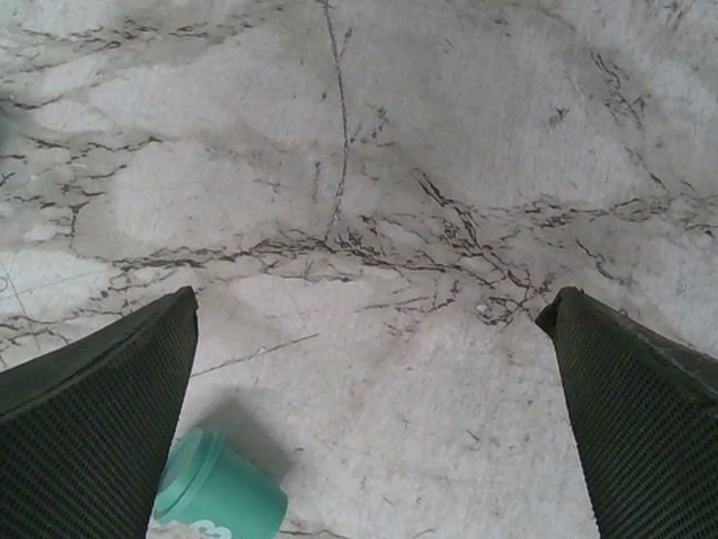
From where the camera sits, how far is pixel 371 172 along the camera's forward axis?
0.26 meters

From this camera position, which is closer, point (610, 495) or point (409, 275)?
point (610, 495)

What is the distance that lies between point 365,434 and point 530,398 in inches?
2.87

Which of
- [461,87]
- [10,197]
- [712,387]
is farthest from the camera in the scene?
[461,87]

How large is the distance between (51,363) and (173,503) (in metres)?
0.13

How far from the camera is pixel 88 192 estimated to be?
24.4 cm

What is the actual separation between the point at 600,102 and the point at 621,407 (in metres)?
0.21

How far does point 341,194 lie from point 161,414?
14.7 cm

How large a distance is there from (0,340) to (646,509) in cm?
23.0

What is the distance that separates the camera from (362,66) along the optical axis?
261 millimetres

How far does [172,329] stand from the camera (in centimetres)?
13.3

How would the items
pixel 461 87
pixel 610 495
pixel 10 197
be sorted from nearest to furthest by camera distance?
pixel 610 495 < pixel 10 197 < pixel 461 87

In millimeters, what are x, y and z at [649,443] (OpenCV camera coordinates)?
(46, 27, 97)

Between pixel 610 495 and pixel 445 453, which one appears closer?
pixel 610 495

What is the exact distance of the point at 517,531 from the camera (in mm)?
265

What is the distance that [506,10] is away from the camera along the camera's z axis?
0.887 feet

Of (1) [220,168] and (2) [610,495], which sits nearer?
(2) [610,495]

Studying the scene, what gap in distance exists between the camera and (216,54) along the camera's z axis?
0.828 ft

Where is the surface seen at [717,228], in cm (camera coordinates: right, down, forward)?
(16.9, -1.9, 28.1)

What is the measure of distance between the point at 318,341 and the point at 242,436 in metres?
0.05

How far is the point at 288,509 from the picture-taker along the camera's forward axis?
0.826ft

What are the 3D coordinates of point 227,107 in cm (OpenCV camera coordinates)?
(-5.4, -6.7, 25.3)

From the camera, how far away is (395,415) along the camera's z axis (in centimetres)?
25.9
